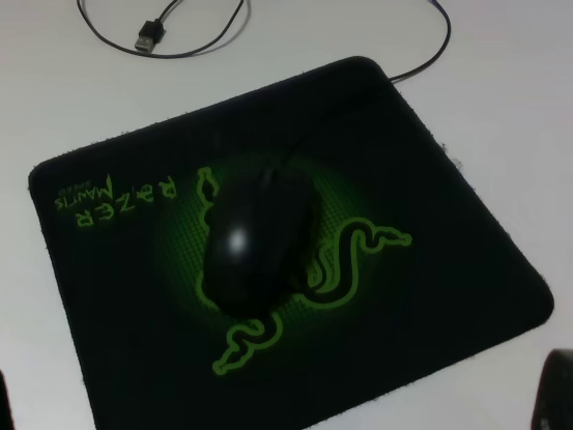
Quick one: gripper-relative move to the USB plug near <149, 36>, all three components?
Left by 0.080 m / up by 0.036 m / forward by 0.437 m
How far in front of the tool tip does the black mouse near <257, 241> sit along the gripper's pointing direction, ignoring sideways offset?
0.238 m
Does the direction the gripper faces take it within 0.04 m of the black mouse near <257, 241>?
No
